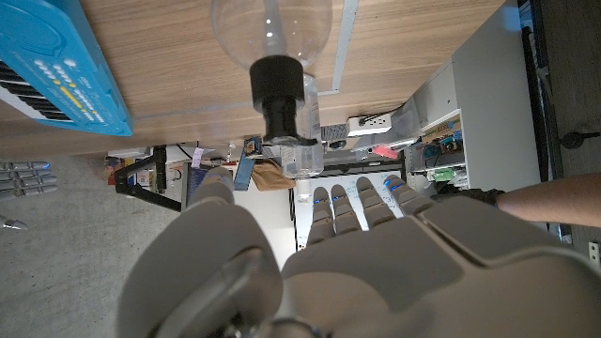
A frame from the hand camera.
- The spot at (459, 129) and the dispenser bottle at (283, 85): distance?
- 180.1 centimetres
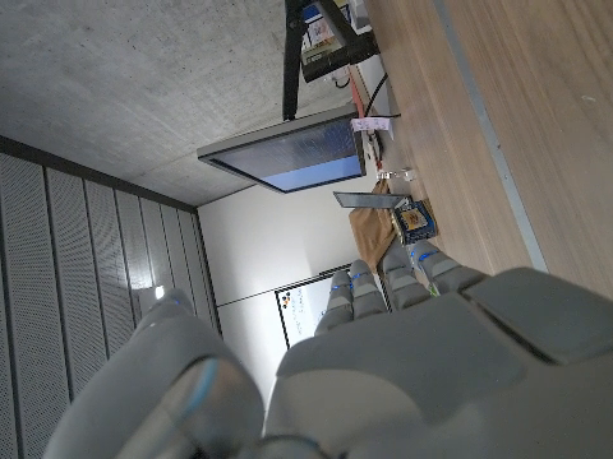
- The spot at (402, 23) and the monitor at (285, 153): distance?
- 40.9 centimetres
